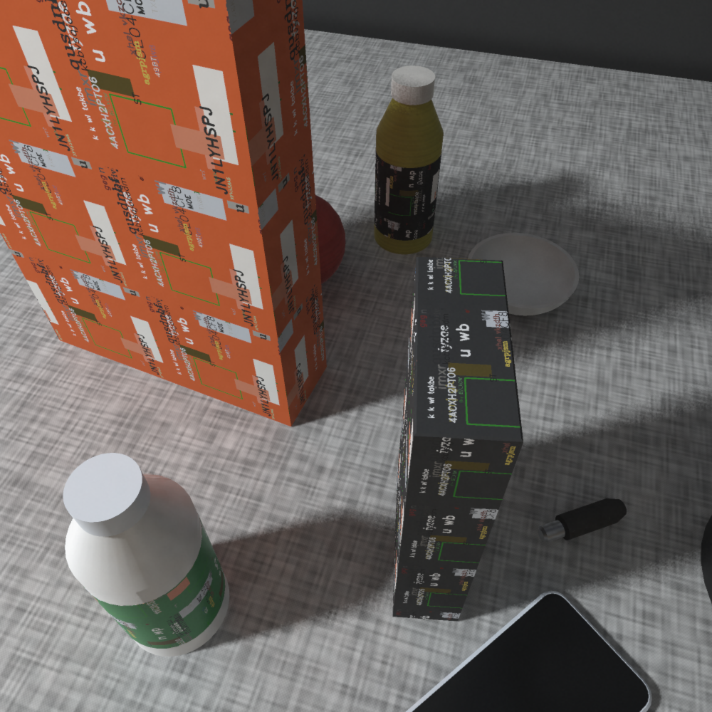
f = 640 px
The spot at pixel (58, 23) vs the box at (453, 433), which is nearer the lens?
box at (453, 433)
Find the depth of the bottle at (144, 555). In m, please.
0.260
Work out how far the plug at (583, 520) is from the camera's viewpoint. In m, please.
0.365
